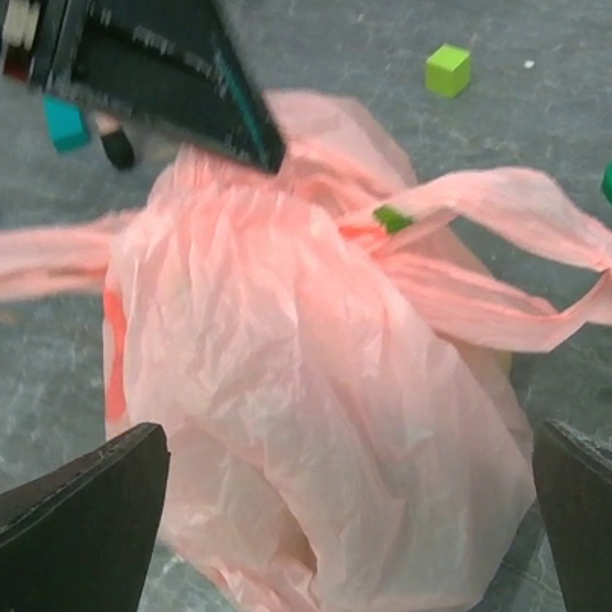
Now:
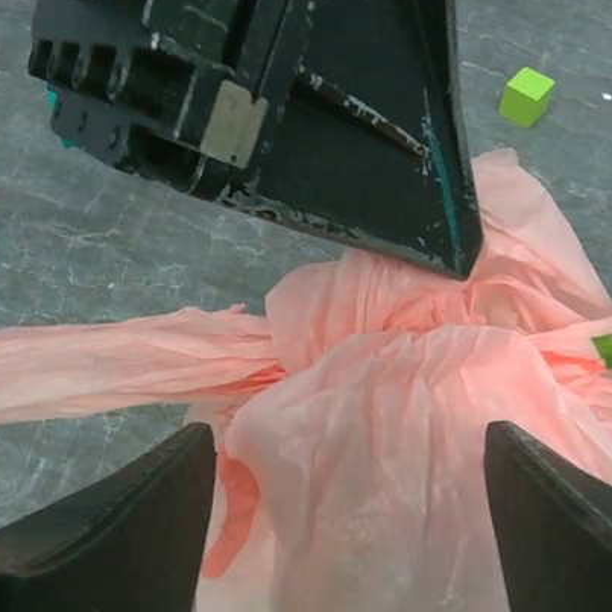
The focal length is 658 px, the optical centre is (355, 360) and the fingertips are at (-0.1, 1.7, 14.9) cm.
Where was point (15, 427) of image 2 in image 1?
[2, 359]
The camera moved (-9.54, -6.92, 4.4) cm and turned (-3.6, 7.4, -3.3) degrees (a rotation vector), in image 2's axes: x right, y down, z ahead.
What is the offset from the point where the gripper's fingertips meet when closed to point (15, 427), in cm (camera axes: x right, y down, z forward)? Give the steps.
Match in image 1: (2, 359)
Lens distortion: small
Without the rotation = (2, 359) rotated by (3.6, -7.4, 3.3) degrees = (-116, 291)
Shift in y = 291 - 427 = -136 px
Pixels from centre = 291 - 360 = -69 px
Depth = (focal length · move down - pixels from centre · move ahead) / shift = (658 · (-6.92) - (-69) · 4.4) / (-136) = (-4553.36 - (-303.6)) / (-136) = -4249.76 / (-136) = 31.2 cm
Right of the camera = (x - centre x) · depth / focal length = (15 - 355) · 31.2 / 658 = -16.1 cm
Down from the camera = (y - centre y) · depth / focal length = (427 - 360) · 31.2 / 658 = 3.2 cm
From the fingertips = (right, down, depth) - fingertips = (-16.1, 3.2, 31.2) - (-0.1, 1.7, 14.9) = (-16.0, 1.5, 16.3) cm
Is that point where the fingertips would close? no
